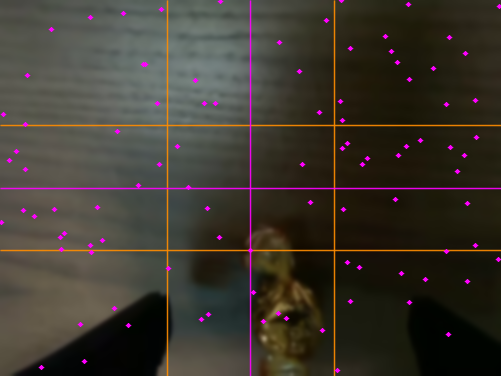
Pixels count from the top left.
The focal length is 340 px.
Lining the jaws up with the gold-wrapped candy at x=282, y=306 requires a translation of 4 millimeters left and 5 millimeters down.
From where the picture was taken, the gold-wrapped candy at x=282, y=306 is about 103 millimeters away.
